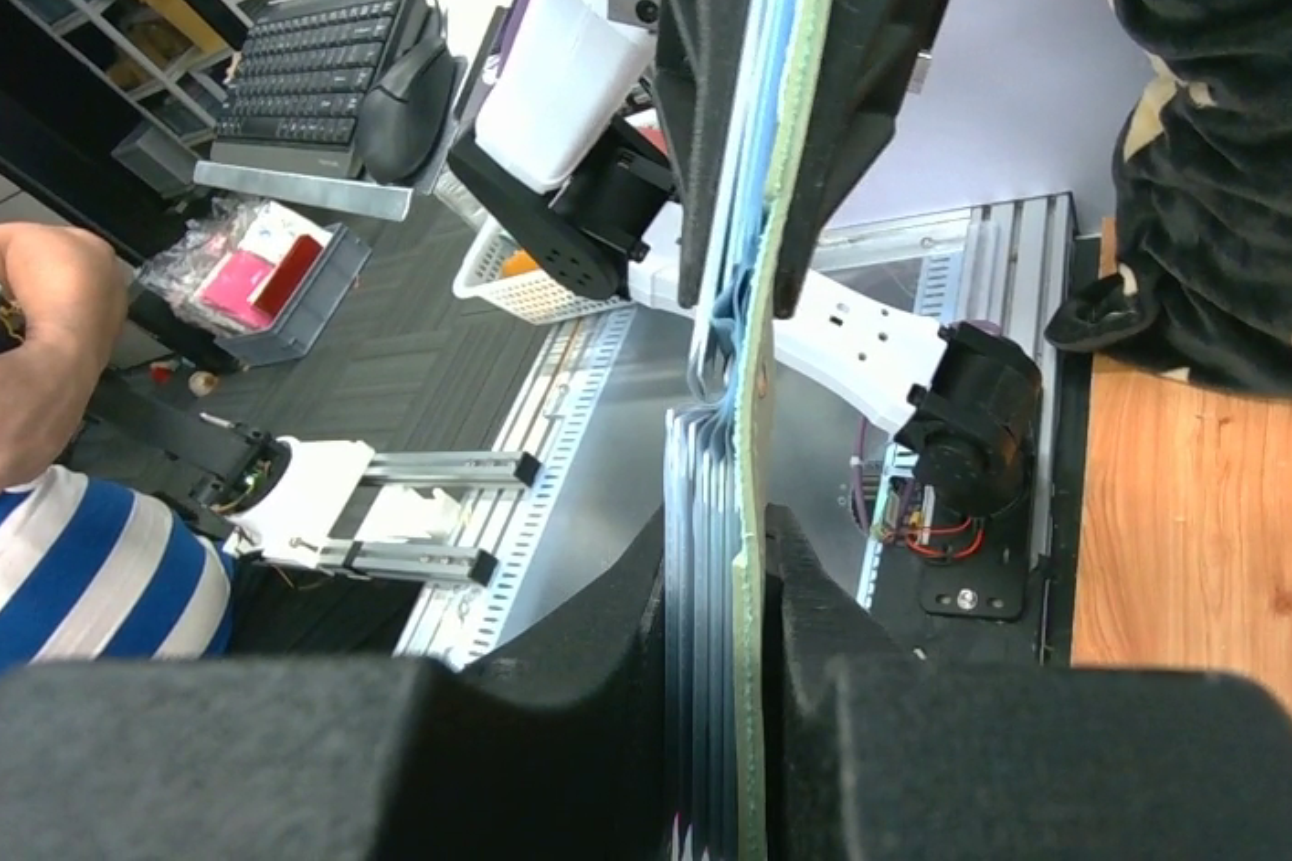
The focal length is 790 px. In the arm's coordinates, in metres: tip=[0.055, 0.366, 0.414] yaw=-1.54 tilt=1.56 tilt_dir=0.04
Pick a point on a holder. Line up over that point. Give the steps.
Holder: pixel (755, 258)
Where the gripper would land: below the image
Offset right in the image: about 0.023 m
Offset up in the image: about 0.014 m
Image right, in the arm's axes = (cos(yaw), sin(yaw)) = (cos(-1.54), sin(-1.54)) = (0.031, -1.000)
Image up, in the arm's axes = (-sin(yaw), cos(yaw)) = (1.000, 0.031)
Move = offset right * image right + offset up * image up = 0.023 * (0.031, -1.000) + 0.014 * (1.000, 0.031) = (0.015, -0.023) m
Goal = tip + move = (0.055, 0.366) + (0.015, -0.023) = (0.070, 0.343) m
Distance to move = sqrt(0.015^2 + (-0.023)^2) = 0.027 m
Lined up before moving (within 0.02 m)? 0.027 >= 0.02, so no
